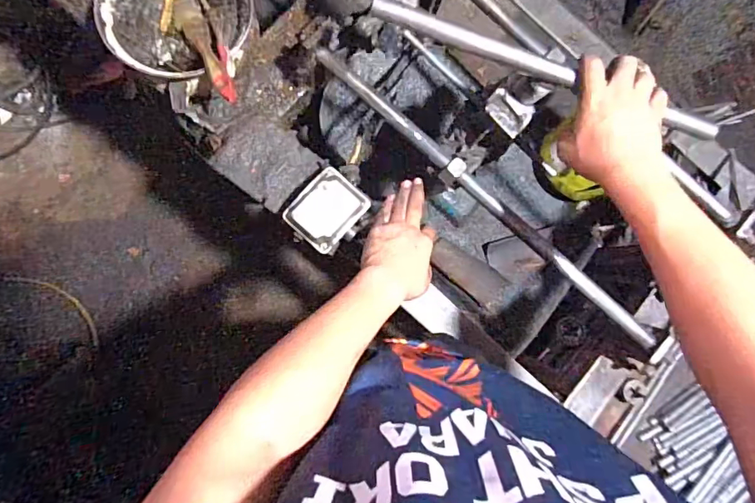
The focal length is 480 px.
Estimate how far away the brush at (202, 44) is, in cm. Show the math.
Edge pixels: (174, 0), (236, 97)
True span across the line of sight ≈ 14.0 cm
Span in pixels = √((236 − 174)² + (97 − 0)²) = 115 px
Depth = focal length × true span ÷ span in pixels = 480 × 14.0 ÷ 115 = 58.4 cm
